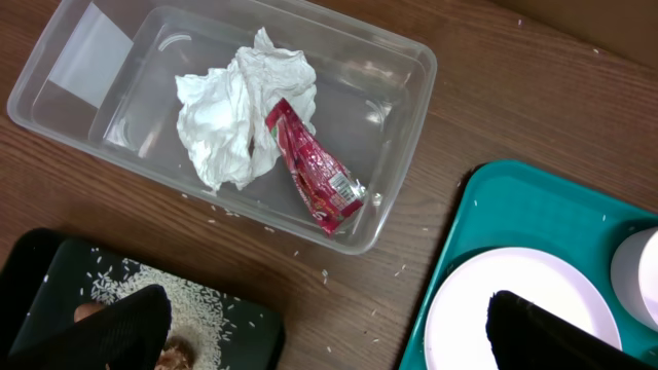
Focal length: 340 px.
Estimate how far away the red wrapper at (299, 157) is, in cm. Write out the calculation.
Physical span ≈ 13.0 cm
Edge pixels: (266, 118), (349, 216)
Span in the image = √((349 − 266)² + (216 − 118)²) = 128 px
Distance from the camera = focal length × physical span ÷ span in the image = 340 × 13.0 ÷ 128 = 34.5 cm
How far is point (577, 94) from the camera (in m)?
0.388
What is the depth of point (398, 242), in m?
0.357
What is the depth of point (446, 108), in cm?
38.4
